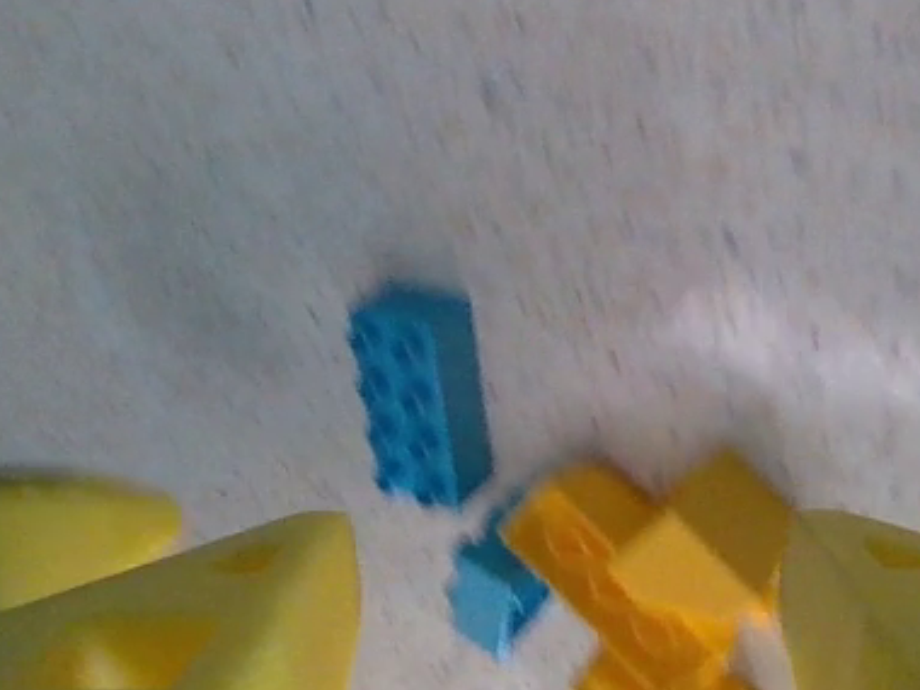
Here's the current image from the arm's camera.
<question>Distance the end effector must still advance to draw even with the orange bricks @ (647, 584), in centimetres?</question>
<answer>Around 9.9 cm.</answer>
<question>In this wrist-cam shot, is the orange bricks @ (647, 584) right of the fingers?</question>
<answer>Yep.</answer>
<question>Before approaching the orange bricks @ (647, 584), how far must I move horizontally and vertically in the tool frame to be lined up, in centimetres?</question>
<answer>2.1 cm right and 11.4 cm down.</answer>
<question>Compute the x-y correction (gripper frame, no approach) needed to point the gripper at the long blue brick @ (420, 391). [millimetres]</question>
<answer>40 mm left and 93 mm down.</answer>
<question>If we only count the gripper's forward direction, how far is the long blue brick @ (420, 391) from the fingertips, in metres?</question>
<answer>Around 0.149 m.</answer>
